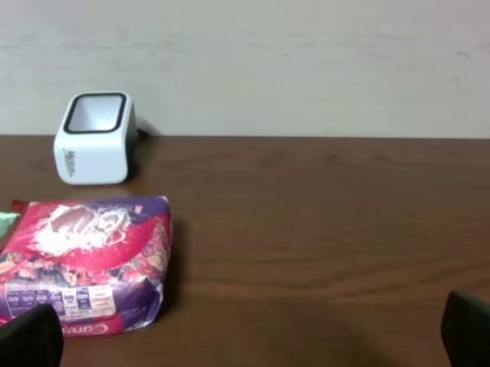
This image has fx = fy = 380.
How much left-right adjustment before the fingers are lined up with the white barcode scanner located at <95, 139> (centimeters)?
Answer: 18.3 cm to the left, more or less.
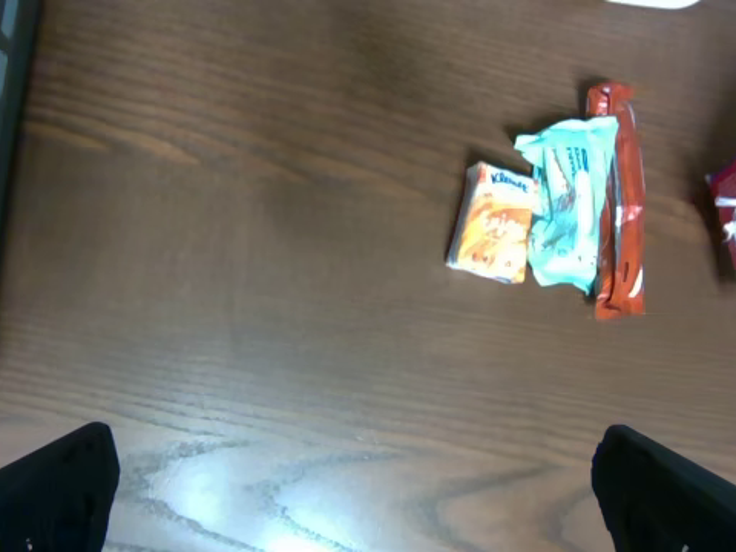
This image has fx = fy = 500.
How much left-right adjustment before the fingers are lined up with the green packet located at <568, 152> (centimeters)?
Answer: 14.4 cm to the right, more or less.
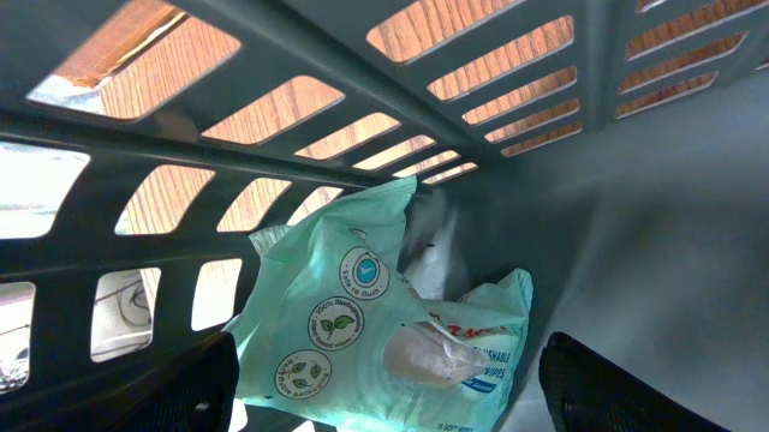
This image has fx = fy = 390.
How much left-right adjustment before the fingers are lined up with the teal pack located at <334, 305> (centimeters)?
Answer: 1.2 cm to the left, more or less.
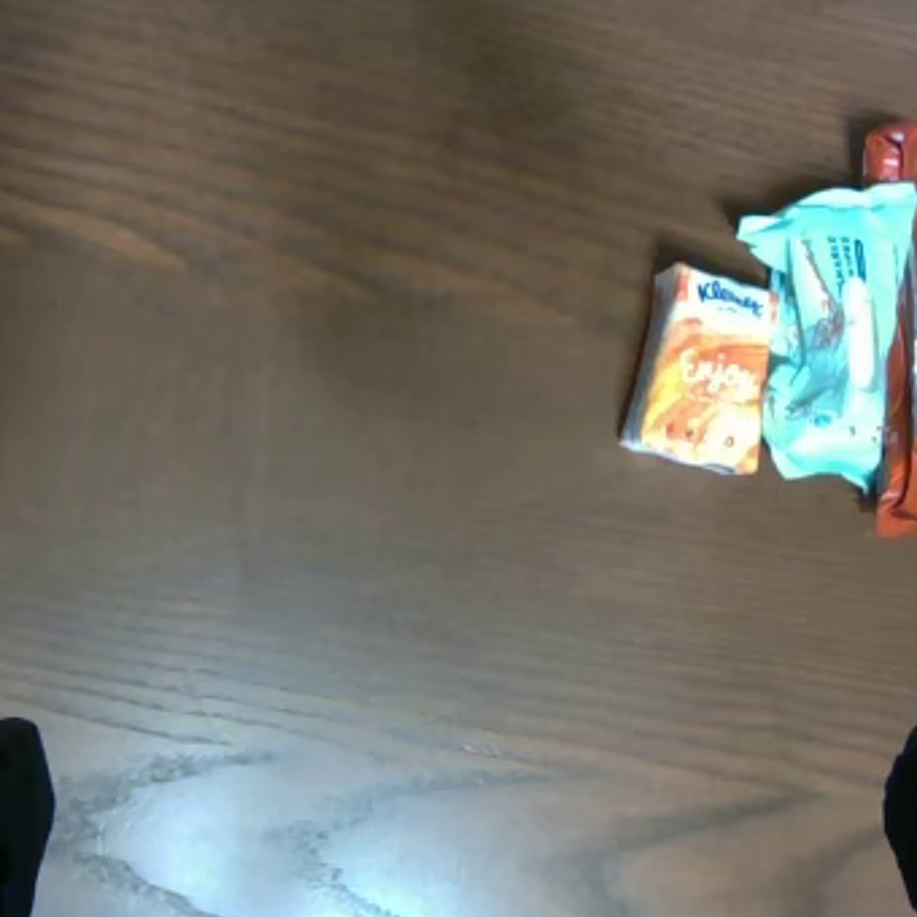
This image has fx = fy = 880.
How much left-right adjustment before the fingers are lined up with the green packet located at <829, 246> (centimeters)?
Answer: 14.0 cm to the right, more or less.
